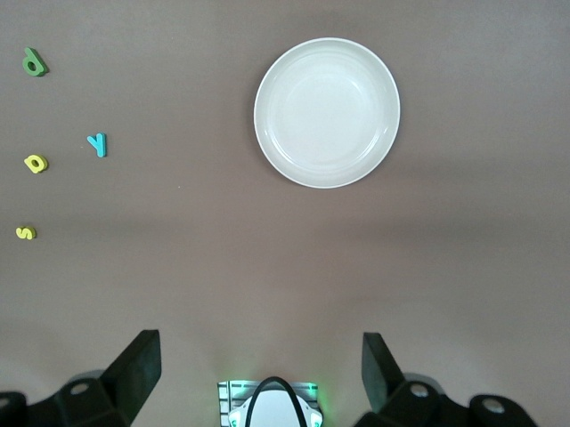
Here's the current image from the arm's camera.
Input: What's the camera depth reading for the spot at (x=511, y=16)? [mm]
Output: 442
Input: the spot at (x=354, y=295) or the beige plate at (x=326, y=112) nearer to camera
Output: beige plate at (x=326, y=112)
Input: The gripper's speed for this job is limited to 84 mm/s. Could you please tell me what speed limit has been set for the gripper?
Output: 84 mm/s
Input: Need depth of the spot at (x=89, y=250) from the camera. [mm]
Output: 569
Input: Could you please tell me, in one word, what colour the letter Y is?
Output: Blue
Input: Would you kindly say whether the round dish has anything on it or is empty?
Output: The round dish is empty.
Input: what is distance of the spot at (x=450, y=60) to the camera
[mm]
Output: 460
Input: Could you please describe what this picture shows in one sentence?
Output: A white plate and four small colourful letter-shaped pieces lie on a plain grey-brown surface, with black gripper parts and a lit device at the bottom edge.
